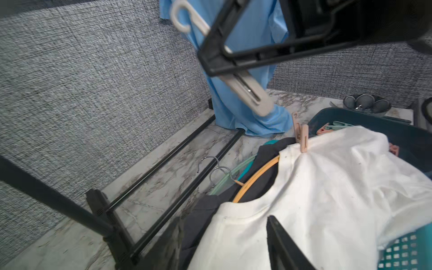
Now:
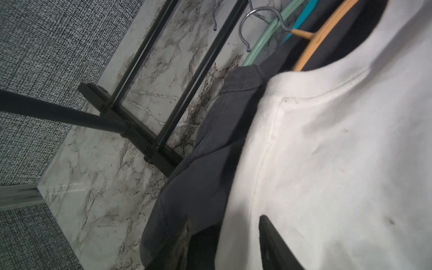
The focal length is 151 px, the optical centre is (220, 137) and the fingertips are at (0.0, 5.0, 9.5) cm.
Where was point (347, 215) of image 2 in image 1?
out of view
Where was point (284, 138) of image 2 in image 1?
[223, 243]
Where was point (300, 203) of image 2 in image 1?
out of view
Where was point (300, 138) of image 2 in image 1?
[233, 244]
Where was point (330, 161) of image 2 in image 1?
[250, 261]
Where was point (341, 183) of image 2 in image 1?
out of view
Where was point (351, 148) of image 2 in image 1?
[260, 252]
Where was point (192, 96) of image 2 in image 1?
[176, 210]
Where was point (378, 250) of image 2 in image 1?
out of view
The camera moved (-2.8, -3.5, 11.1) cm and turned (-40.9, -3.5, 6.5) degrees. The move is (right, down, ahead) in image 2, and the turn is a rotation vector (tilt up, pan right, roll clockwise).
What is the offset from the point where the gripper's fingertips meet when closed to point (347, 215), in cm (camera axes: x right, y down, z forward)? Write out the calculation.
In image 1: out of view, so can't triangulate
Depth ≈ 10.8 cm
Right of the camera ≈ 9.1 cm
Down from the camera ≈ 5.2 cm
Offset = (right, down, depth) − fingertips = (9.1, 5.2, 10.8) − (0.0, 5.0, 9.5) = (9.1, 0.2, 1.3) cm
Between the fingers? no
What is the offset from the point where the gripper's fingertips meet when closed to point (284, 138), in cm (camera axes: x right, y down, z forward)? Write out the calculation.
In image 1: (223, 243)
Lens distortion: small
With the camera's turn undone = (223, 243) rotated by (40.9, 3.5, -6.5) degrees = (236, 121)
Disparity in x = 236 − 284 = -48 px
Pixels from centre = 236 − 220 = 16 px
Depth = (focal length × move right − pixels from centre × move ahead) ÷ disparity = (151 × (-2.8) − 16 × 11.1) ÷ (-48) = (-422.8 − 177.6) ÷ (-48) = -600.4 ÷ (-48) = 12.5 cm
Right of the camera = (x − centre x) × depth ÷ focal length = (284 − 220) × 12.5 ÷ 151 = 5.3 cm
Down from the camera = (y − centre y) × depth ÷ focal length = (138 − 137) × 12.5 ÷ 151 = 0.1 cm
Offset = (right, down, depth) − fingertips = (5.3, 0.1, 12.5) − (0.0, 5.0, 9.5) = (5.3, -4.9, 3.0) cm
Between the fingers? no
